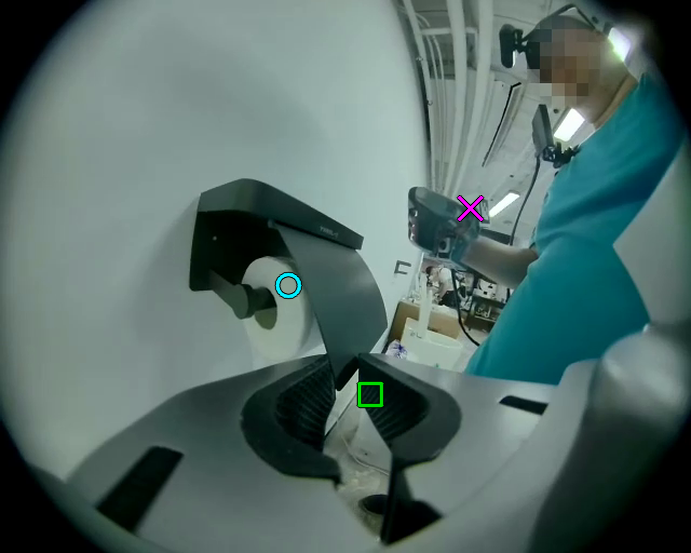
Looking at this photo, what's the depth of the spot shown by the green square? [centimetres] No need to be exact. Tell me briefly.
Around 9 cm.
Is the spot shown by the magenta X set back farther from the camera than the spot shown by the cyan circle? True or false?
True
